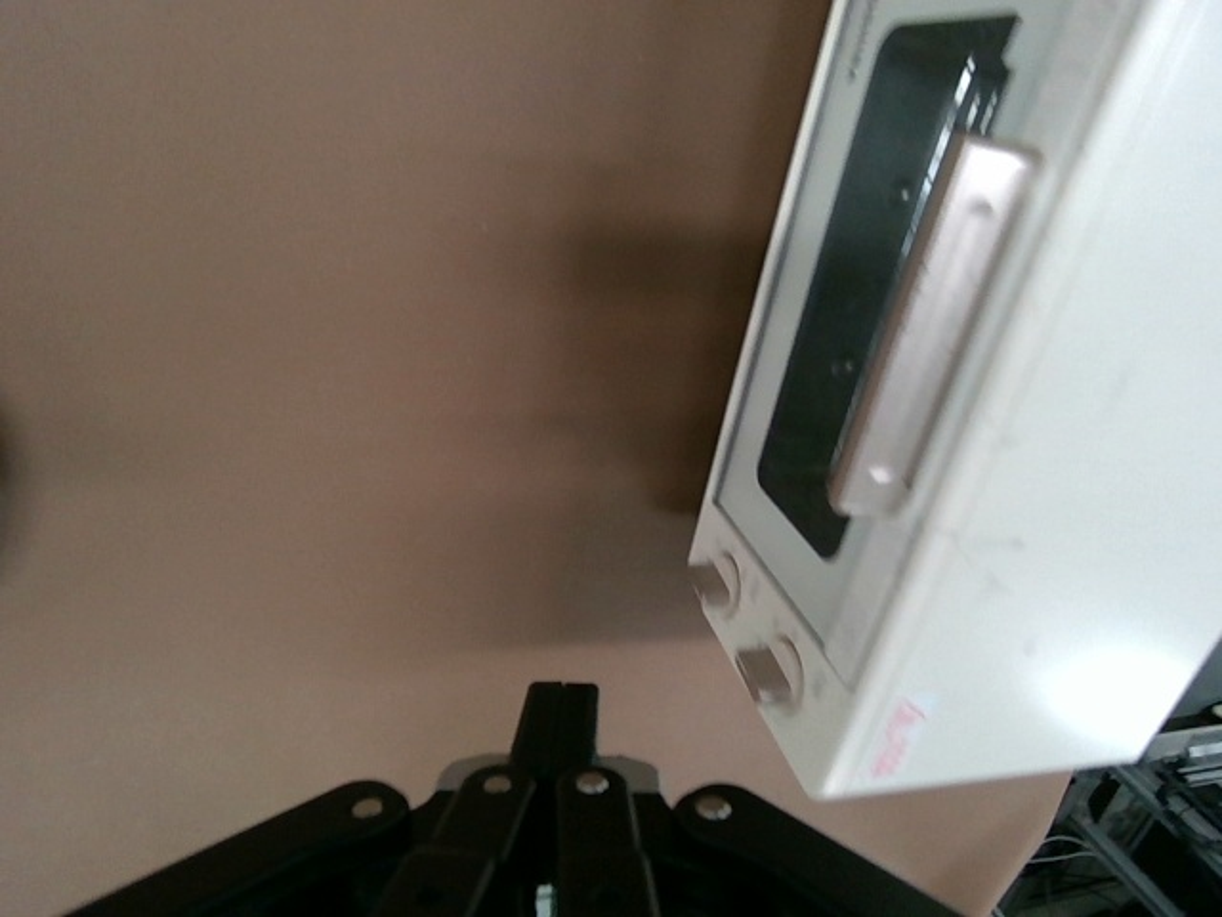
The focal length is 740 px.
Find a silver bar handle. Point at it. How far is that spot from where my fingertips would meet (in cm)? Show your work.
Where the fingertips would meet: pixel (573, 712), depth ≈ 15.5 cm
Silver bar handle: pixel (982, 182), depth ≈ 22.8 cm
Ahead = object depth − fingertip depth = 22.8 − 15.5 = 7.3 cm
Right of the fingertips ≈ 12.3 cm
Down from the fingertips ≈ -14.0 cm
Distance = √(ahead² + right² + down²) = √(7.3² + 12.3² + (-14.0)²) = 20.0 cm
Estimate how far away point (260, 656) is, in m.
0.452
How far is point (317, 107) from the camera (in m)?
0.329
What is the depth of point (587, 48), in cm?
35.0
